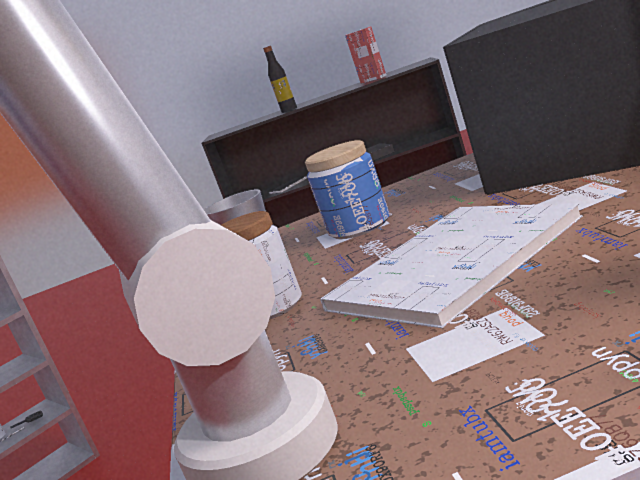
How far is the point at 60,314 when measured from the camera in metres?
4.199

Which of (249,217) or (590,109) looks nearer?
(249,217)

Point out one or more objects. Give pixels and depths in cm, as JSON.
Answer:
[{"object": "jar", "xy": [347, 190], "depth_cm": 89.5}]

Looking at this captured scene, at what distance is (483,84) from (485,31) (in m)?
0.068

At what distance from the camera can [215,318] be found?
0.425 metres

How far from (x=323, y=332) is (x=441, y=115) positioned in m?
2.104

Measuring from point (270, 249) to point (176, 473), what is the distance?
0.271m

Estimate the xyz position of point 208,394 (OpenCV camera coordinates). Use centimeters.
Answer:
(-7.1, 9.9, 45.3)

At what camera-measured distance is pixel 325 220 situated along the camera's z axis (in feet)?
3.055

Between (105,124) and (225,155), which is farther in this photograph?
(225,155)

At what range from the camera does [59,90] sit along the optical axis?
1.275 ft

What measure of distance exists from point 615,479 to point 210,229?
0.259 meters

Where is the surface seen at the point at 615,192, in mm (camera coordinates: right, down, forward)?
(314, -50, 751)

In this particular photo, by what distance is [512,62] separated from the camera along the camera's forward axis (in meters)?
0.818

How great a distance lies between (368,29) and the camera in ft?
8.011

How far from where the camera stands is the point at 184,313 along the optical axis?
418 mm

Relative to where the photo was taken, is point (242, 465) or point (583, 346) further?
point (583, 346)

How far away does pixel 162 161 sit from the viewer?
428 mm
